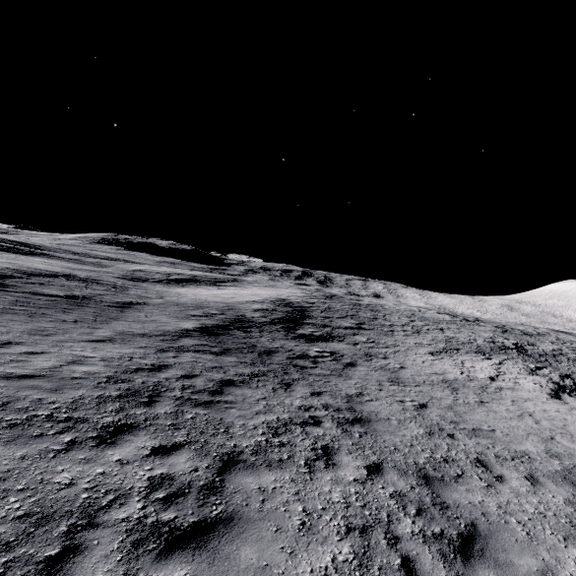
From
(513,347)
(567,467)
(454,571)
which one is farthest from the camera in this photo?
(513,347)

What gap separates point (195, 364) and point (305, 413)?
14.3ft

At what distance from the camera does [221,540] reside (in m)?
3.91

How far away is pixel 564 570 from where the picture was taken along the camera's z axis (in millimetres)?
4654

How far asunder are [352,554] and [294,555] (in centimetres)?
81

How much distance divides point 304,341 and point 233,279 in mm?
33614

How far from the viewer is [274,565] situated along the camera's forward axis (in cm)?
371

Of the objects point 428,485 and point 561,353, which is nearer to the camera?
point 428,485

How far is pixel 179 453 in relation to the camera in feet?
18.2

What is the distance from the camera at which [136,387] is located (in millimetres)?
7940

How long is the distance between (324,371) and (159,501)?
32.1 ft

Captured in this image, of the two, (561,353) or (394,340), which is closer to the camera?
(394,340)

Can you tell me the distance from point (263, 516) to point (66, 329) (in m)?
10.8

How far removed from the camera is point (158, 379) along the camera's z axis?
8.78 meters

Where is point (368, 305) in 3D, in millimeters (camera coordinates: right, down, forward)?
(10556, 2457, 40851)

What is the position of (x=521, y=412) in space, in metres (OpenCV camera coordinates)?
(9.40, 5.04, 12.48)

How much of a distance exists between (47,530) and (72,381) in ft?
15.1

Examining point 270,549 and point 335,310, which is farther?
point 335,310

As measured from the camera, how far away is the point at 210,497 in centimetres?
462

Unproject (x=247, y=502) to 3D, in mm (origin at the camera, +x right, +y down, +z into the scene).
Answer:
(-598, 3224, 4680)

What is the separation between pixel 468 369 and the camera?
18.5 meters

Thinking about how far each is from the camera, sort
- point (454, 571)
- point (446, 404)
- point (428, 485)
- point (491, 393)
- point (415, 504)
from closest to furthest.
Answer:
point (454, 571)
point (415, 504)
point (428, 485)
point (446, 404)
point (491, 393)

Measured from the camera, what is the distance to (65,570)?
315 centimetres
